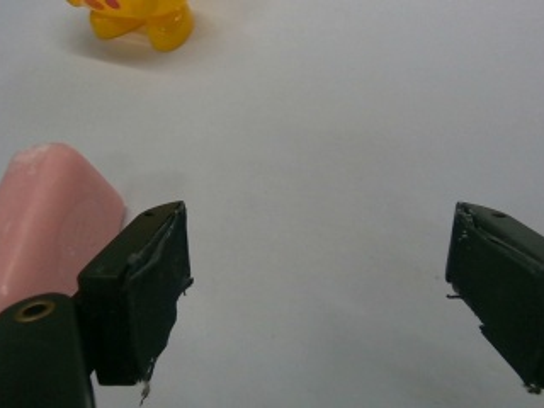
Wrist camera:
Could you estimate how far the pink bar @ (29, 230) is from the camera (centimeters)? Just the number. 14
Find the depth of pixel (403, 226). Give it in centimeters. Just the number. 17
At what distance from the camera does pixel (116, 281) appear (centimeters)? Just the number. 7
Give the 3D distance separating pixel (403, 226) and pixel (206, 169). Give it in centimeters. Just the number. 11
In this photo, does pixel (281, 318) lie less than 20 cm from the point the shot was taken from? Yes.
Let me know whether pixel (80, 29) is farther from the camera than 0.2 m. Yes.
